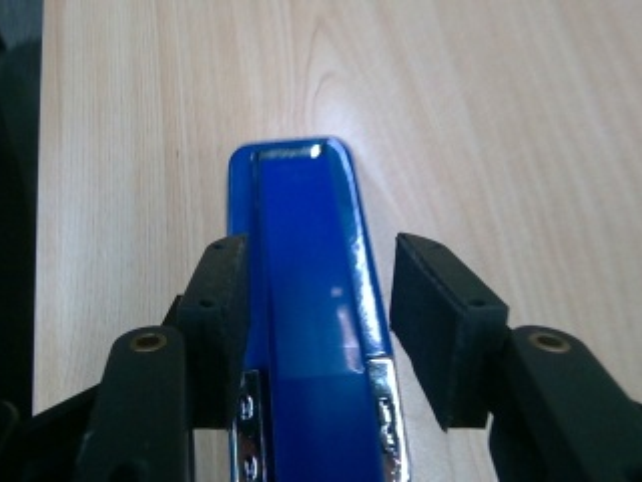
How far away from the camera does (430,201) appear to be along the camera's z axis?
0.582 feet

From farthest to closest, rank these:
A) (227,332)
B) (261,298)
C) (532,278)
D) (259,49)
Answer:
1. (259,49)
2. (532,278)
3. (261,298)
4. (227,332)

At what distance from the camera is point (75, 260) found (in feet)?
0.527

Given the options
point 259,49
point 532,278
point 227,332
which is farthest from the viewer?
point 259,49

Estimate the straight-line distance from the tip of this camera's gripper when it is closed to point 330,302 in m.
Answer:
0.027

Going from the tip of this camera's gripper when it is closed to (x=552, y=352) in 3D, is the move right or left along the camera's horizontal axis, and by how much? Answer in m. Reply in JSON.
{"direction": "right", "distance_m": 0.034}

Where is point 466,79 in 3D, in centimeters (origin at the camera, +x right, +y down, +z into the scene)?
(6.3, -7.1, 19.6)

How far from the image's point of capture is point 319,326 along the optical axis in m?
0.133

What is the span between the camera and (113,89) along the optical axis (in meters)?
0.184

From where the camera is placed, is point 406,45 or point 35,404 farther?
point 406,45

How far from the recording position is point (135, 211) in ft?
0.551

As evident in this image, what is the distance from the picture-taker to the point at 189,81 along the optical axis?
0.188 m

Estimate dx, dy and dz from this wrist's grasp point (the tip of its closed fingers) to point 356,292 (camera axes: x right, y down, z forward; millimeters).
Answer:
(11, 10, 26)

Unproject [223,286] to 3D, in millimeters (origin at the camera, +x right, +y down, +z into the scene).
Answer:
(-18, 8, 77)

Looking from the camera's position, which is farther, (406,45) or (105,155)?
(406,45)

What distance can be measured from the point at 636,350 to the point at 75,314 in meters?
0.205

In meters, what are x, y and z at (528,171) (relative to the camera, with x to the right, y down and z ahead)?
(0.084, -0.028, 0.184)

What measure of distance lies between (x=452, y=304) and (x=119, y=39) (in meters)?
0.194

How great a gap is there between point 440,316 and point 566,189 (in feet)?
0.443

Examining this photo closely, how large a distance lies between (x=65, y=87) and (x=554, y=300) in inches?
8.62

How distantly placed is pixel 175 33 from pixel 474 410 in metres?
0.196

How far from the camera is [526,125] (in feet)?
0.625

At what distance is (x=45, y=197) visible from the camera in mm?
167

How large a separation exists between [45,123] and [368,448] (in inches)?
7.04

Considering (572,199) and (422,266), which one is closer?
(422,266)

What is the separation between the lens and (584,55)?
0.203 meters

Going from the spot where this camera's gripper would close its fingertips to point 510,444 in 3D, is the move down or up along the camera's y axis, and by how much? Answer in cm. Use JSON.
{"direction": "down", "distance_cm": 2.3}
